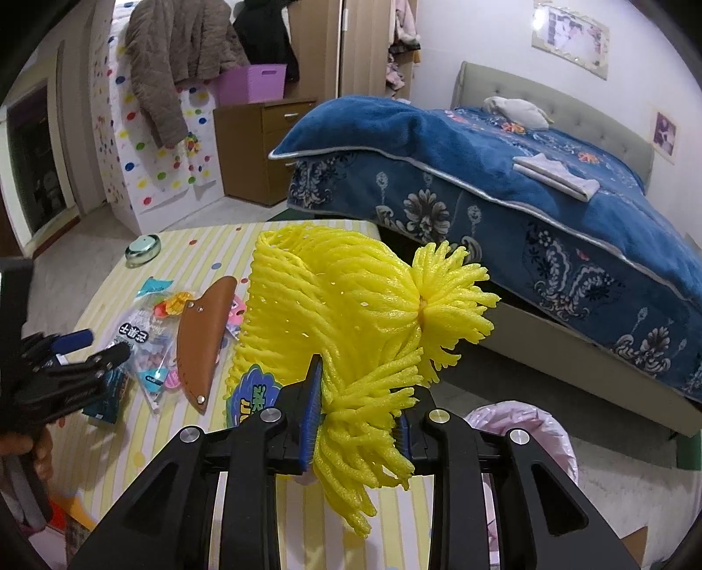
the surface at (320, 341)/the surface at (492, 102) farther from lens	The surface at (492, 102).
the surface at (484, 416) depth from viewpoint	35 centimeters.
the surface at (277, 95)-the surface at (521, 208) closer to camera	The surface at (521, 208).
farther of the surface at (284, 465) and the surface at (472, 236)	The surface at (472, 236).
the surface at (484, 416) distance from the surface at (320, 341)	36 centimeters.
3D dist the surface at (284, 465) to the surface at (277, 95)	161 centimeters.
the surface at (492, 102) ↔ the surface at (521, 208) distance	176 centimeters.
